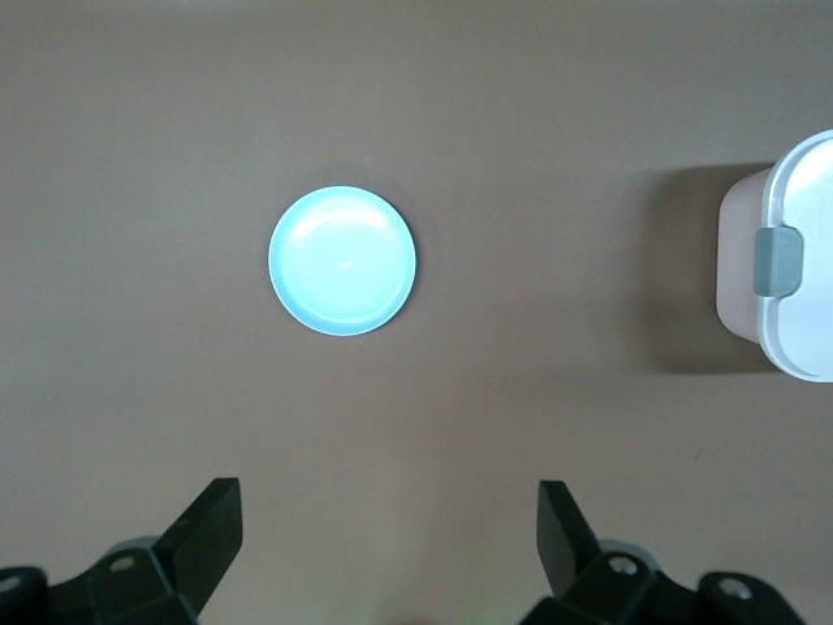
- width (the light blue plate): 18.5cm
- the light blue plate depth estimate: 63.7cm
